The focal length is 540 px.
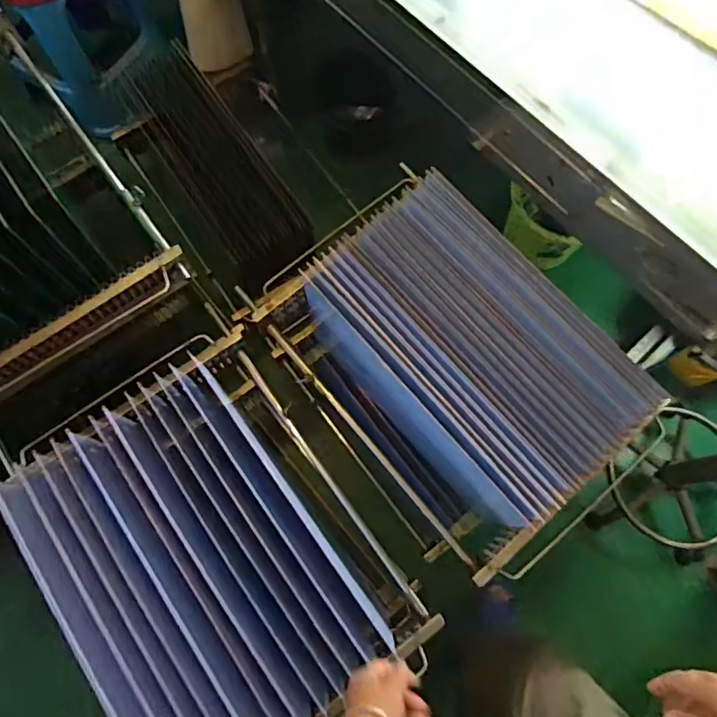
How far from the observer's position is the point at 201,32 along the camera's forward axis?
4.423ft

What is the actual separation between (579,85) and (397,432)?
25.27 inches

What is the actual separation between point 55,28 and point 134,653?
1374mm

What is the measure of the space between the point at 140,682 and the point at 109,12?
56.47 inches

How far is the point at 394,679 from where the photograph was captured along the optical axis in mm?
580

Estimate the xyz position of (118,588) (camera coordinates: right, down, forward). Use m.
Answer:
(-0.295, 0.283, 0.657)

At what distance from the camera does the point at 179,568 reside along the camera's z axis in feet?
2.203

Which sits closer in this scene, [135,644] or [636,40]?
[135,644]

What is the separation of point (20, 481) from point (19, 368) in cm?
15.4

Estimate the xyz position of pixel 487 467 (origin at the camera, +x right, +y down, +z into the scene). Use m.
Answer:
(0.176, 0.149, 0.731)

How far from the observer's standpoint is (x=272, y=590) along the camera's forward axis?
66.1 cm

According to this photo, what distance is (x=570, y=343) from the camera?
2.535 feet

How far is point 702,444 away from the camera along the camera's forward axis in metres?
1.257

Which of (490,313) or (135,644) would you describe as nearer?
(135,644)

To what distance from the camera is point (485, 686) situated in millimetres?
1000

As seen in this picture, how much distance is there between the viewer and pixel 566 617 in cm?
124.4

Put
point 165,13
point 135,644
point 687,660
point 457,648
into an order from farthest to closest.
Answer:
point 165,13
point 687,660
point 457,648
point 135,644

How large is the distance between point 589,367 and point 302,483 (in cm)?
51.3

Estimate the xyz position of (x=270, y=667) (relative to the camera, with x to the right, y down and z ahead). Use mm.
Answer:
(-106, 371, 643)

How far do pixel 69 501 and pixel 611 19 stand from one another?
1.016 metres

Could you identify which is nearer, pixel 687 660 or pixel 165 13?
pixel 687 660

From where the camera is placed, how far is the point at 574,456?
722 mm

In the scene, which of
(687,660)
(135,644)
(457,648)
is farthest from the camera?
(687,660)
